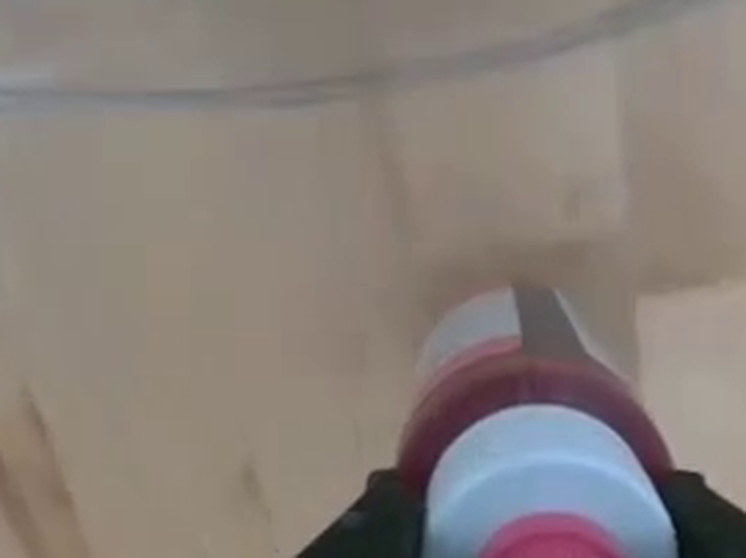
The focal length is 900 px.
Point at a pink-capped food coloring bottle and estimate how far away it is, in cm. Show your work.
Pixel: (523, 540)
Edge pixels: (424, 549), (664, 509)
Size in pixels = √((664 − 424)² + (549 − 509)²) = 243 px
Real size ≈ 2.4 cm
Distance from the camera = focal length × real size / size in pixels = 900 × 2.4 / 243 = 8.9 cm
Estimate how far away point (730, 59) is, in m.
0.18
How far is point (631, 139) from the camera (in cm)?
18.9
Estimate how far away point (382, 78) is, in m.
0.18
